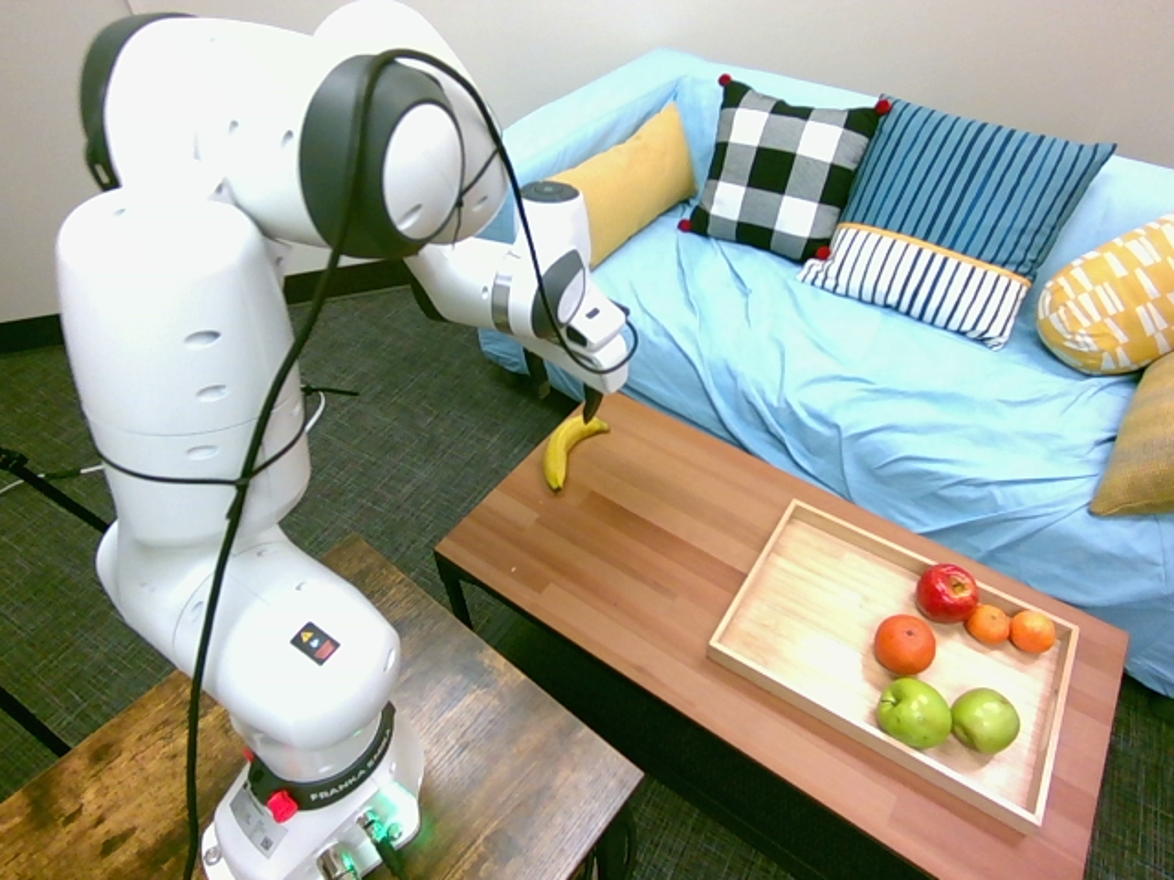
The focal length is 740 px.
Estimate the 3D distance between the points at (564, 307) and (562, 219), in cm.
9.3
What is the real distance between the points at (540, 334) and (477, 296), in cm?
7.7
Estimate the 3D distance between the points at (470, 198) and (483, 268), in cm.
22.5
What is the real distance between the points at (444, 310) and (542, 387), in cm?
28.1
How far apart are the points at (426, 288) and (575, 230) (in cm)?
17.4
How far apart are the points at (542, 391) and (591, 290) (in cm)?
22.3
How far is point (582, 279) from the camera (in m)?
0.816
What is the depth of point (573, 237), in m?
0.808
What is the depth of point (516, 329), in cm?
79.6
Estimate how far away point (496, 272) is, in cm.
77.2
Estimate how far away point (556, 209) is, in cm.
78.4
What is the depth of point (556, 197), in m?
0.789
